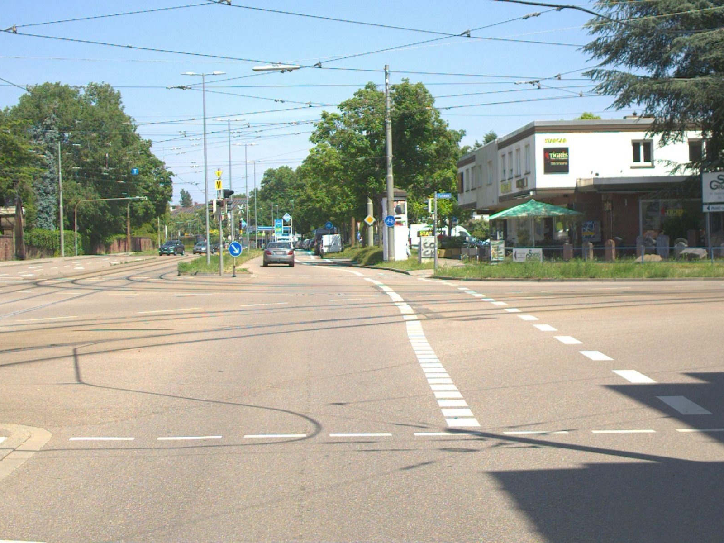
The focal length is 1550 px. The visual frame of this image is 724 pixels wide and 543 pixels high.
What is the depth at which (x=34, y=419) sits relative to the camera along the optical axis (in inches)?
526

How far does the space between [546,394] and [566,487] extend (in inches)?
209

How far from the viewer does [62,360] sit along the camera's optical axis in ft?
63.2

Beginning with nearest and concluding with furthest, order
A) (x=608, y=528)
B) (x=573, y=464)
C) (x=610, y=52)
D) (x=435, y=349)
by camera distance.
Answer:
(x=608, y=528), (x=573, y=464), (x=435, y=349), (x=610, y=52)

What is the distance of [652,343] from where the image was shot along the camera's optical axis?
21.6m

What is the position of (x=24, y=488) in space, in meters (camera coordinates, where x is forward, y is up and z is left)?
(9.63, -1.35, 2.10)

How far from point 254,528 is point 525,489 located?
1992 mm

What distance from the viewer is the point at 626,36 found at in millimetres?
66028

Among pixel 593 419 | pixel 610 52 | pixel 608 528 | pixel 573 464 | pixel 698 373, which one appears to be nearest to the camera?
pixel 608 528

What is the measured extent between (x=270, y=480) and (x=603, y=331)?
14.6 metres

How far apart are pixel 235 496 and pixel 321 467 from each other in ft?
3.84

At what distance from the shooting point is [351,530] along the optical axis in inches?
324

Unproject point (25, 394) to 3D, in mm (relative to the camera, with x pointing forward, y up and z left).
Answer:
(15175, -1202, 3304)

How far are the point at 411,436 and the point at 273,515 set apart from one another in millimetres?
3380

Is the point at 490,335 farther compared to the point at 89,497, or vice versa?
the point at 490,335

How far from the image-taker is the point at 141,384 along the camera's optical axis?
16.3 metres

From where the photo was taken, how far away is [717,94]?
200ft

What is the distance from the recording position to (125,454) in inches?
441

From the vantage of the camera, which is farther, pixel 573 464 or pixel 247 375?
pixel 247 375

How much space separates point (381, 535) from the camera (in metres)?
8.03

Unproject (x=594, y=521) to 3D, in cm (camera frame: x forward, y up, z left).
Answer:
(859, -137, -128)

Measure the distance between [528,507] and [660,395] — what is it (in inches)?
242

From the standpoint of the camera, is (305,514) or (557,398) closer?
(305,514)
